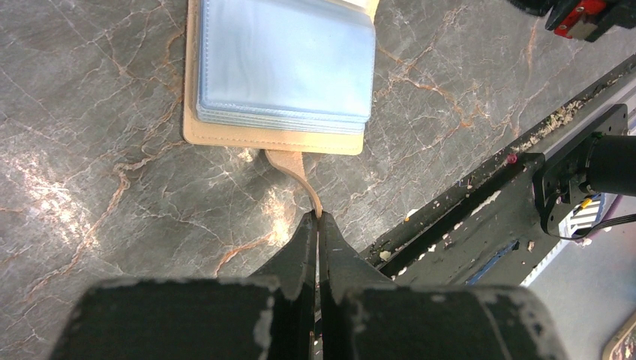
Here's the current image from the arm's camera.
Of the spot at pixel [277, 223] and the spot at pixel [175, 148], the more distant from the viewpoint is the spot at pixel [277, 223].
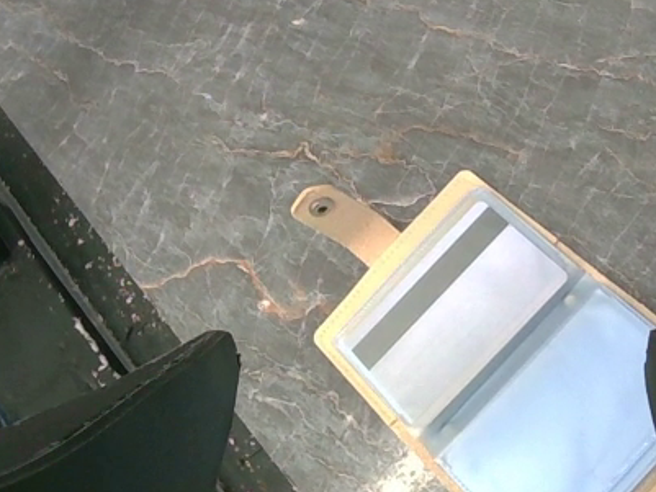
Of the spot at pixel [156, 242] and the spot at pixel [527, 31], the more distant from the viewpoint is the spot at pixel [156, 242].
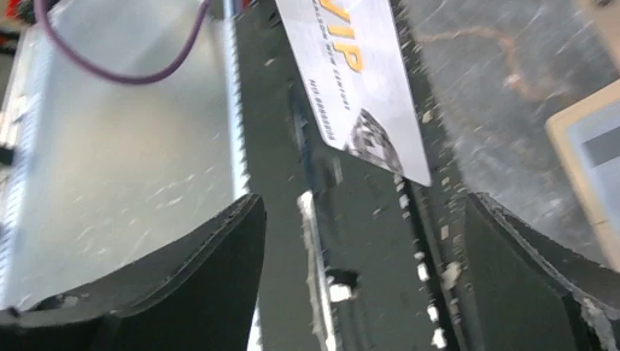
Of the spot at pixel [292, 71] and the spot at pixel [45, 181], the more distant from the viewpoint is the spot at pixel [45, 181].
